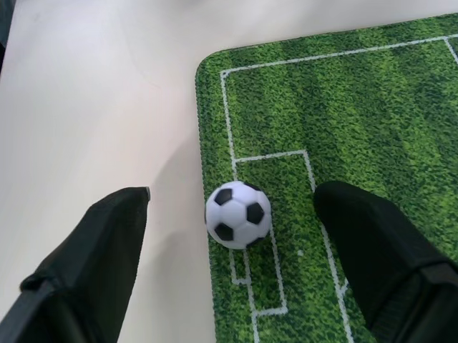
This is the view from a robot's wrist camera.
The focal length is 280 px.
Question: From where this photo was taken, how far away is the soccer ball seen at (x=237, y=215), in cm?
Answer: about 9.2 cm

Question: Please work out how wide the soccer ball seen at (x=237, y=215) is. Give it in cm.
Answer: about 2.3 cm

